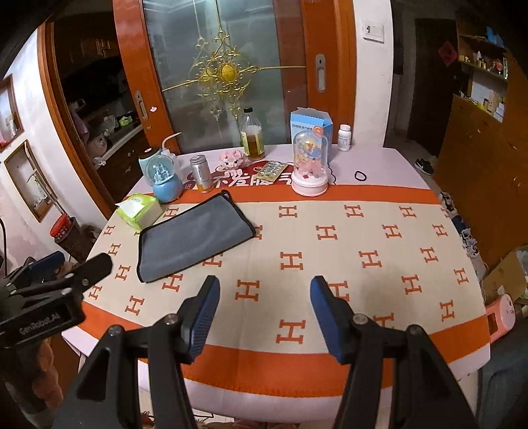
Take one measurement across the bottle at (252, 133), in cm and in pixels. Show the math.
Real size ≈ 7.4 cm
Edge pixels: (240, 135), (262, 132)
Size in the image = √((262 - 240)² + (135 - 132)²) = 22 px
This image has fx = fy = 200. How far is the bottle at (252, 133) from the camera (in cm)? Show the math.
Distance from the camera = focal length · real size / size in the image = 200 · 7.4 / 22 = 67.3 cm
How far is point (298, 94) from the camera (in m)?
0.670
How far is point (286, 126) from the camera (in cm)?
80.2
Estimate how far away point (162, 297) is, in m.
0.380
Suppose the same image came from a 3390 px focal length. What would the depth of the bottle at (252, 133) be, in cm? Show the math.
Distance from the camera = focal length · real size / size in the image = 3390 · 7.4 / 22 = 1140.3 cm
